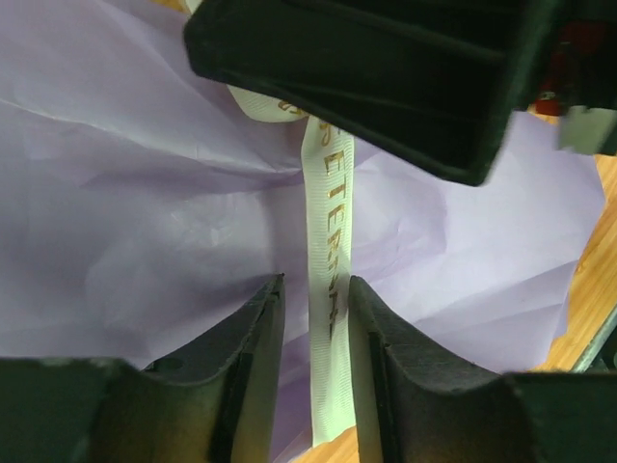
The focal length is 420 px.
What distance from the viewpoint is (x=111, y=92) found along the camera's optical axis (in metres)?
0.120

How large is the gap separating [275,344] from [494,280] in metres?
0.142

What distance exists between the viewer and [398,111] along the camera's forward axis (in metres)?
0.089

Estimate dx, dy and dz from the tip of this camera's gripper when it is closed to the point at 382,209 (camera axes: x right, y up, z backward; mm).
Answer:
(27, 28, -20)

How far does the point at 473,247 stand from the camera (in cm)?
20.2

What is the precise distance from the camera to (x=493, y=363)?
0.211 meters

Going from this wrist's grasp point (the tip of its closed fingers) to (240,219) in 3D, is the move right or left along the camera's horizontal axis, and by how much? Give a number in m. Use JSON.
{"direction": "left", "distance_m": 0.026}

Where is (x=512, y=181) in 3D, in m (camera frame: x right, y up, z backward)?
(0.100, 0.024, -0.201)

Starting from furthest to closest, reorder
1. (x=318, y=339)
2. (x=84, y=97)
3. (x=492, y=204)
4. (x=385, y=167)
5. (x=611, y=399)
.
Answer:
1. (x=492, y=204)
2. (x=385, y=167)
3. (x=318, y=339)
4. (x=84, y=97)
5. (x=611, y=399)

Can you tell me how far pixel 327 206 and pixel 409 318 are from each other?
8.7 cm

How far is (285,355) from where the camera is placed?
163 millimetres

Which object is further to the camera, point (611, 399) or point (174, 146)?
point (174, 146)

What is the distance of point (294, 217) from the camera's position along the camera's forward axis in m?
0.153

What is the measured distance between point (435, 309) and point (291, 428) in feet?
0.285

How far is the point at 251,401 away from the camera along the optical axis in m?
0.073

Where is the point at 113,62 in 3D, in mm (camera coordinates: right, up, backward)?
(-56, 49, -121)

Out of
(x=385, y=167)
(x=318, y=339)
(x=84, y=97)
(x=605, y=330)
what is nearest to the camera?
(x=84, y=97)

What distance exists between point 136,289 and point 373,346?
0.081m

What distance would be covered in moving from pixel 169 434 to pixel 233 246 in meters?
0.102

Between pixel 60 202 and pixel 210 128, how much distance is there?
0.048m

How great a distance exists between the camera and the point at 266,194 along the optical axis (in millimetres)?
147

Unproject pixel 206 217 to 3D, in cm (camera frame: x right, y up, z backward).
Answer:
(-3.3, 0.5, -13.8)

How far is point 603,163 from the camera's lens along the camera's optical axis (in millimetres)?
294

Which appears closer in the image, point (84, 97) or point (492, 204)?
point (84, 97)

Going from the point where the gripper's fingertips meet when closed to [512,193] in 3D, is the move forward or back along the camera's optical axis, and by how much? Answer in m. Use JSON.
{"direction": "forward", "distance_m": 0.053}

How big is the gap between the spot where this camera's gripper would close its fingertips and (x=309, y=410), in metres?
0.055

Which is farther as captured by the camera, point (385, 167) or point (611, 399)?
point (385, 167)
